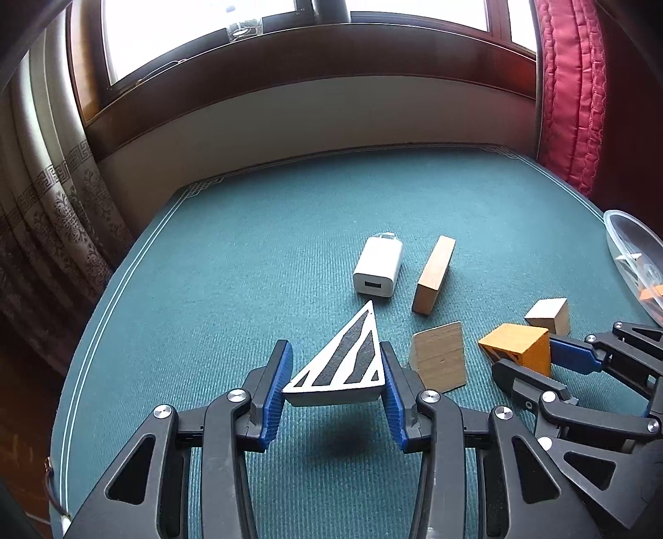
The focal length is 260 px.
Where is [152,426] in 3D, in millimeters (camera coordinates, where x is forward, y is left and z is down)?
(53, 54, 44)

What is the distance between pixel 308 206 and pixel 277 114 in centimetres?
25.5

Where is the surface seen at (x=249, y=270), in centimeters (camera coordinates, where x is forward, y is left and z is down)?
(22.4, 7.5, -0.9)

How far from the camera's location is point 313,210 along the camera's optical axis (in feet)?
0.945

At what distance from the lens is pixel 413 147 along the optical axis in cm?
43.4

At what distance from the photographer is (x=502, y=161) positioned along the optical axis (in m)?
0.376

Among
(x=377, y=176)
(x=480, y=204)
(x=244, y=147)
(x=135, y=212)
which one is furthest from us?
(x=135, y=212)

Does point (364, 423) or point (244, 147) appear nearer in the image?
point (364, 423)

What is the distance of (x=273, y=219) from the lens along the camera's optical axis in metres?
0.286

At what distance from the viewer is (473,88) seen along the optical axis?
359 millimetres

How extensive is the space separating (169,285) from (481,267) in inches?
11.77

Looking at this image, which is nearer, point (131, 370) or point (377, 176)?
point (131, 370)

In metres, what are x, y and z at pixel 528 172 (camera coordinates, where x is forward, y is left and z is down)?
(0.338, -0.367, -0.203)

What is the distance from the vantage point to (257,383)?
8.5 cm

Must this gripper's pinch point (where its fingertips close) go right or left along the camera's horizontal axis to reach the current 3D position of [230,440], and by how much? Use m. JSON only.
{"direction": "left", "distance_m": 0.027}

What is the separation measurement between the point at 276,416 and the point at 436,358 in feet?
0.292

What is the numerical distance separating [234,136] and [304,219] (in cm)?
29.9

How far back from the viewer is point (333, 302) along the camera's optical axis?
0.186 meters

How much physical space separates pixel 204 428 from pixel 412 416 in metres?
0.063

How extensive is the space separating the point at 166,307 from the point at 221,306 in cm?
6.6

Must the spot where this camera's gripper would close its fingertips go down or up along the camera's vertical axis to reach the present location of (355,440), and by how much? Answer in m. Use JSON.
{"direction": "down", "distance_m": 0.049}

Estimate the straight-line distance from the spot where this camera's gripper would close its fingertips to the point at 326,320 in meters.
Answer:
0.045

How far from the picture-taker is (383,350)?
0.350 feet

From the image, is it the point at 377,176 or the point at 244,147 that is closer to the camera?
the point at 377,176

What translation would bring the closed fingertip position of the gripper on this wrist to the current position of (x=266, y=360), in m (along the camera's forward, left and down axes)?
(0.027, 0.043, 0.017)

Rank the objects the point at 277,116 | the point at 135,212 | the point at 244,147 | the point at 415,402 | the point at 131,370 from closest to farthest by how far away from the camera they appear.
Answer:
the point at 415,402 < the point at 131,370 < the point at 277,116 < the point at 244,147 < the point at 135,212

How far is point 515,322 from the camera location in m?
0.148
